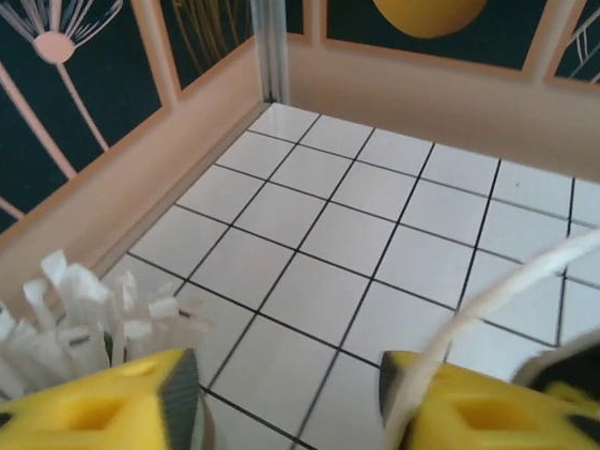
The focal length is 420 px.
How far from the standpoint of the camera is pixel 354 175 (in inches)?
25.00

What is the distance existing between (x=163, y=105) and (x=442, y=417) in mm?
585

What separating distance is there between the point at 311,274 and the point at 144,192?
0.883ft

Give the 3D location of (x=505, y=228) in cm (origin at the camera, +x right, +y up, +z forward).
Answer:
(26.7, -0.4, 55.9)

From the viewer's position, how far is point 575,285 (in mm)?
497

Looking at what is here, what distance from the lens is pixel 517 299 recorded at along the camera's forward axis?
0.49m

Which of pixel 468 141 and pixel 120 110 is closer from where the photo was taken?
pixel 120 110

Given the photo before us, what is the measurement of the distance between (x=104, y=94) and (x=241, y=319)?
30.6cm

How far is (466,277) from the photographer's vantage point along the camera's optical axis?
509mm

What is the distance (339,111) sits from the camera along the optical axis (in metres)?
0.79

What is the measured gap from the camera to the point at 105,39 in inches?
18.03

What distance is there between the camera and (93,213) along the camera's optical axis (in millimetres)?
521

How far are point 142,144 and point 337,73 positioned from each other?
0.37 m

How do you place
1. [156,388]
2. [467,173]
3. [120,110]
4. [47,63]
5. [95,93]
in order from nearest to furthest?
1. [156,388]
2. [47,63]
3. [95,93]
4. [120,110]
5. [467,173]

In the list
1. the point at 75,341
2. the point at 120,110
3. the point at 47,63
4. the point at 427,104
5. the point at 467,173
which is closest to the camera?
the point at 75,341

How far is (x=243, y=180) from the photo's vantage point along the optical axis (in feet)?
2.08

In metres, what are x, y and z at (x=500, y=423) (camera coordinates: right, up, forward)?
(0.034, -0.034, 0.074)

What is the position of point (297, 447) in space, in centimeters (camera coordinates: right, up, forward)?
(-0.2, -20.2, 38.7)

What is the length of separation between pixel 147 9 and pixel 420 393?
55.2 cm

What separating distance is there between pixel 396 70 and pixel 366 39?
7.0 centimetres

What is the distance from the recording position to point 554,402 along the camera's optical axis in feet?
0.23

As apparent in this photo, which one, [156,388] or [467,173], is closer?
[156,388]

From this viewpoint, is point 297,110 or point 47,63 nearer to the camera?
point 47,63
